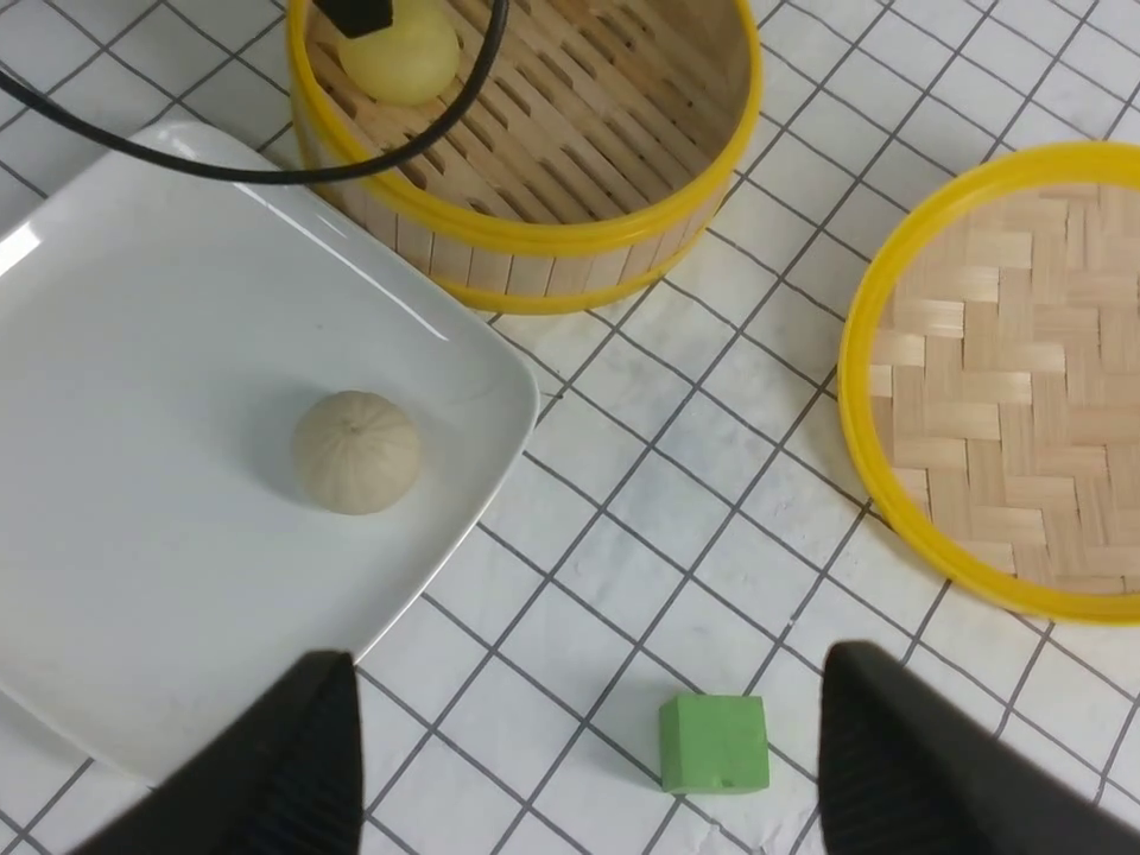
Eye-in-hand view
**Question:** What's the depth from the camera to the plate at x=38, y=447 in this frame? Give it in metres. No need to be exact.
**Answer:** 0.46

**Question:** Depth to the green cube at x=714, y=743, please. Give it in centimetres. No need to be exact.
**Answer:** 41

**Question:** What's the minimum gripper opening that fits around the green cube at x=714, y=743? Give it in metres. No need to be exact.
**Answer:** 0.04

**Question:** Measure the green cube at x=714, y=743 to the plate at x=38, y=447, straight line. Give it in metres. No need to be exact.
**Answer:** 0.30

